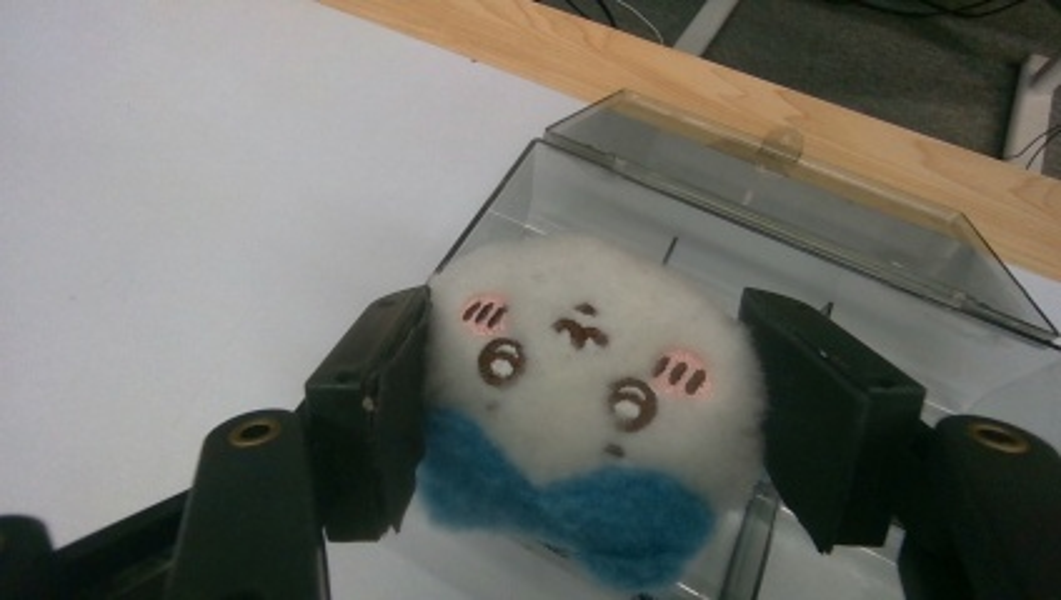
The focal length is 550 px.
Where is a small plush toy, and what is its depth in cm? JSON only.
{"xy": [594, 386], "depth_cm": 7.1}
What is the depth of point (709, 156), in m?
0.268
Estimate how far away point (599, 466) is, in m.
0.071
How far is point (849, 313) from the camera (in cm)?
19.5
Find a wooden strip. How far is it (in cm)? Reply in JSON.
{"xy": [561, 51], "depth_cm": 33.4}
